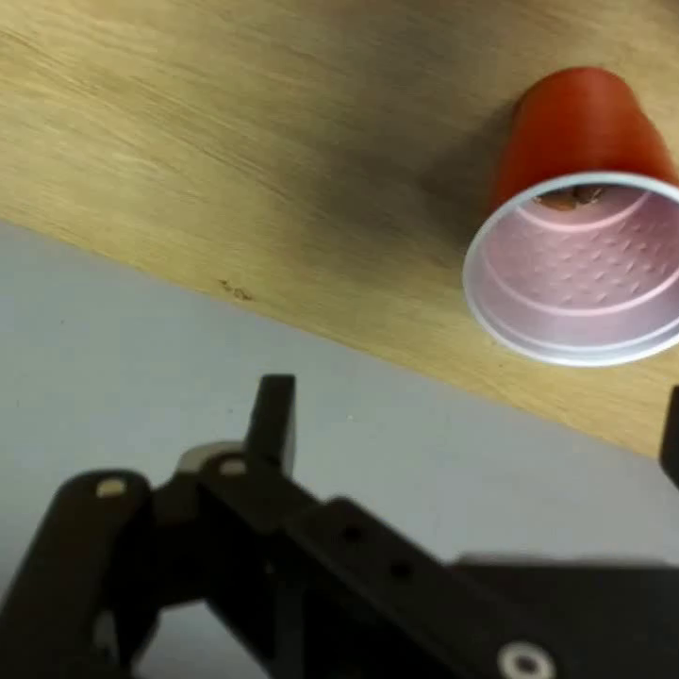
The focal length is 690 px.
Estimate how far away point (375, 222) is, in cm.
41.4
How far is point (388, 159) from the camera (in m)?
0.38
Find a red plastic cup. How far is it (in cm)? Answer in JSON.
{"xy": [597, 257], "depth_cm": 32.6}
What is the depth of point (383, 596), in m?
0.08
